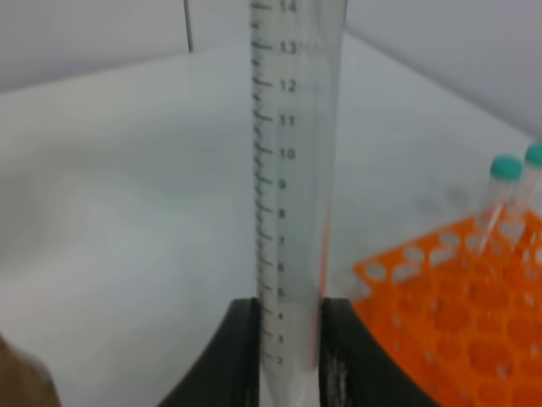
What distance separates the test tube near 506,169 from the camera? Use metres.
0.367 meters.
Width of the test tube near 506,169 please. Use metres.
0.019 meters.
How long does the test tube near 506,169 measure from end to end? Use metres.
0.080 meters.
